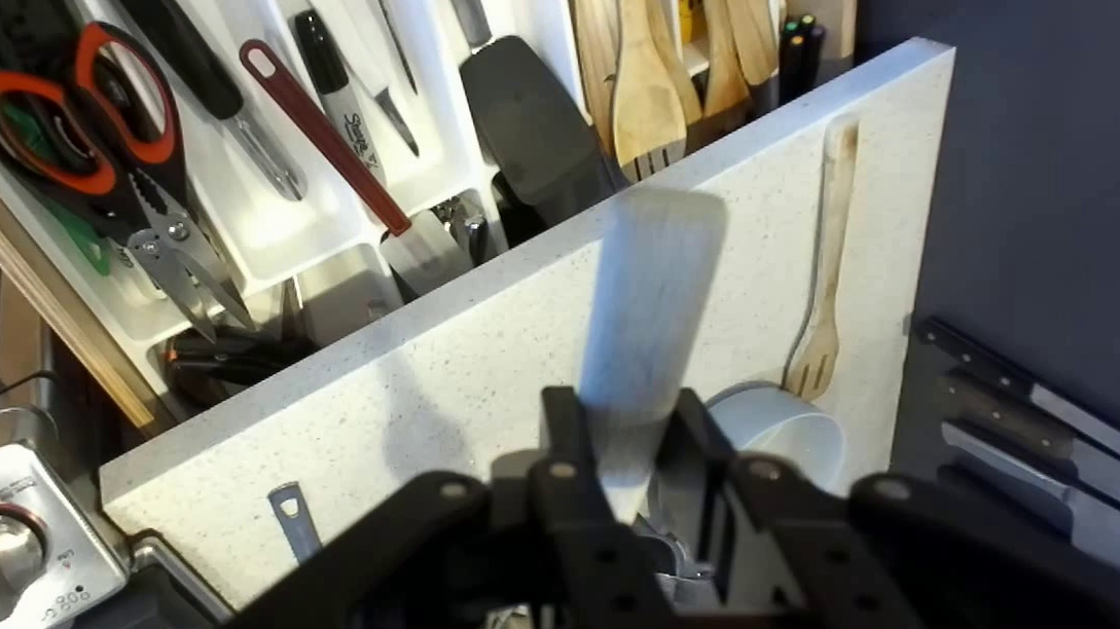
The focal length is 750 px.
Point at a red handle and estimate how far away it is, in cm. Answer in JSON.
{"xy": [259, 59], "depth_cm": 46.9}
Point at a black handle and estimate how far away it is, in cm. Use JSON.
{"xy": [981, 362], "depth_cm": 68.0}
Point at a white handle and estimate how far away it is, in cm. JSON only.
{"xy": [351, 28], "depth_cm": 50.3}
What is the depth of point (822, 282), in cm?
62.3
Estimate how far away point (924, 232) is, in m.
0.665
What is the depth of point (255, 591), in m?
0.526
